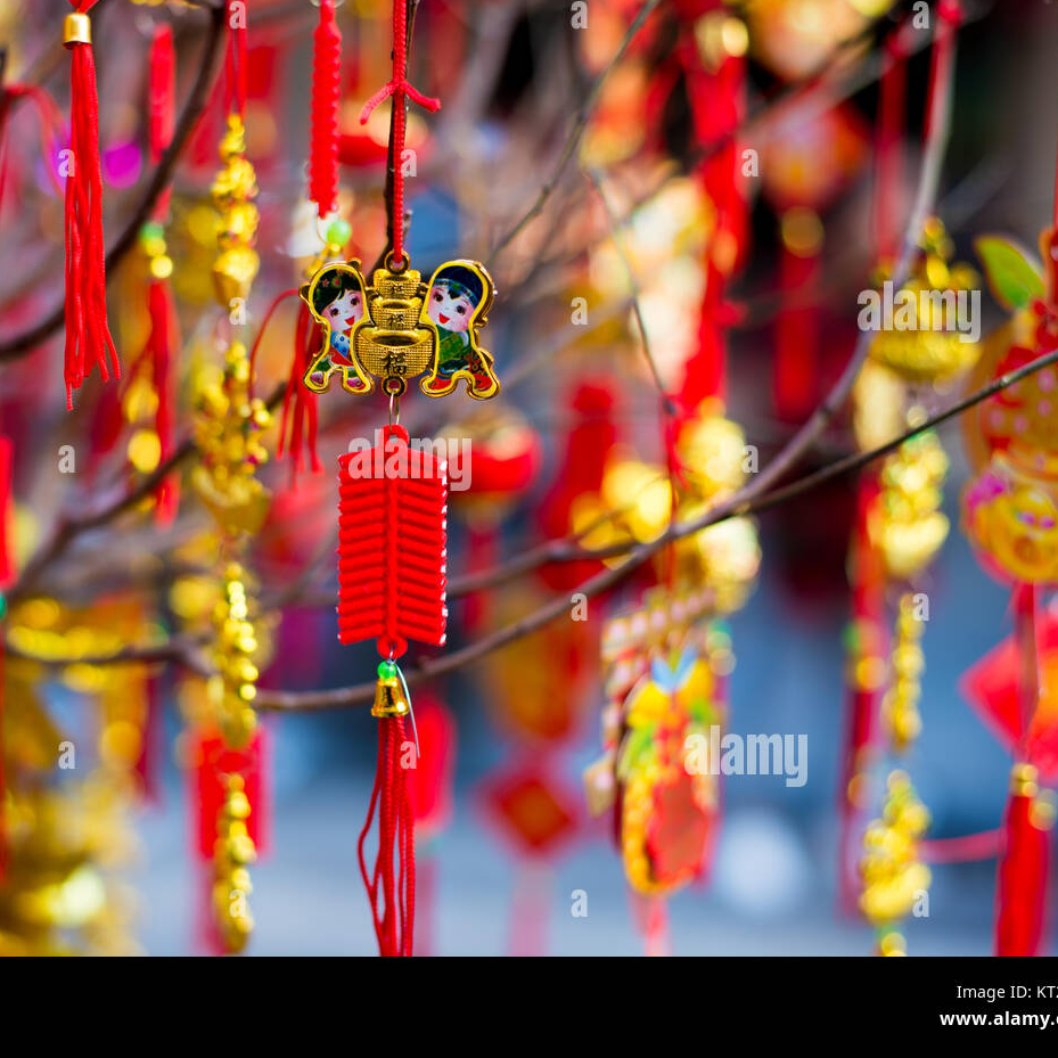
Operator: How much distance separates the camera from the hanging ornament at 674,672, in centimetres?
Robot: 54.9 cm
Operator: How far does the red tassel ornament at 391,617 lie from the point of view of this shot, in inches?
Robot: 18.3 in
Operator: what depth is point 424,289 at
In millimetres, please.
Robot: 455 mm
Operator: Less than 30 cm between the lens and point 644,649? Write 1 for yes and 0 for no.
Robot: 0
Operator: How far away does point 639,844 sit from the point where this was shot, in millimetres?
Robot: 543 mm
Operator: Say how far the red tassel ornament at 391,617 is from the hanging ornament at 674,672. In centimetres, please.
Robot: 12.0 cm
